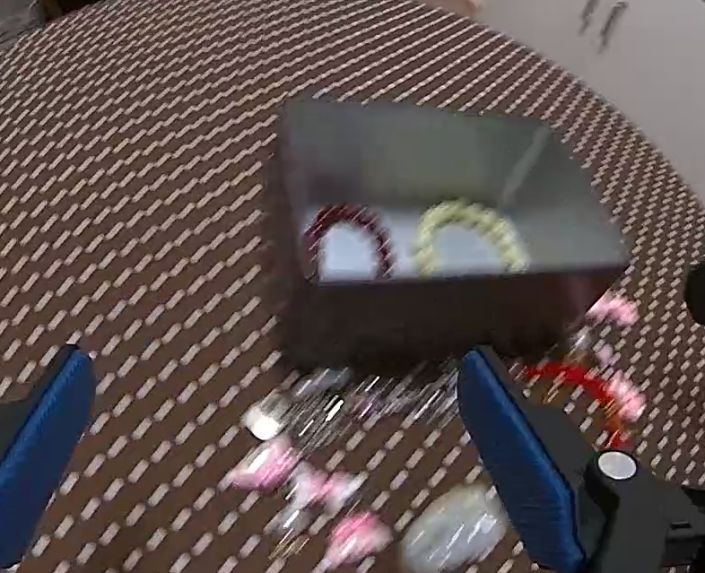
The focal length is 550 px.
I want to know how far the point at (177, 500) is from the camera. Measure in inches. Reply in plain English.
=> Its depth is about 7.0 in.
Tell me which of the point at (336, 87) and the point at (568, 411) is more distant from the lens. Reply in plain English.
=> Looks like the point at (336, 87).
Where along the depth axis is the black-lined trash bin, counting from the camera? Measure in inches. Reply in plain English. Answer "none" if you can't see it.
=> none
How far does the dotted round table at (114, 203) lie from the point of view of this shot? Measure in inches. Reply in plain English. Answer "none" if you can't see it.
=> It's about 9.6 in away.
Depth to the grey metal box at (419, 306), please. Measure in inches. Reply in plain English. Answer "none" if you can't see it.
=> Depth: 7.9 in.
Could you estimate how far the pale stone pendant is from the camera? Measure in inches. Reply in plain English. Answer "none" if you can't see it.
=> Estimated at 7.5 in.
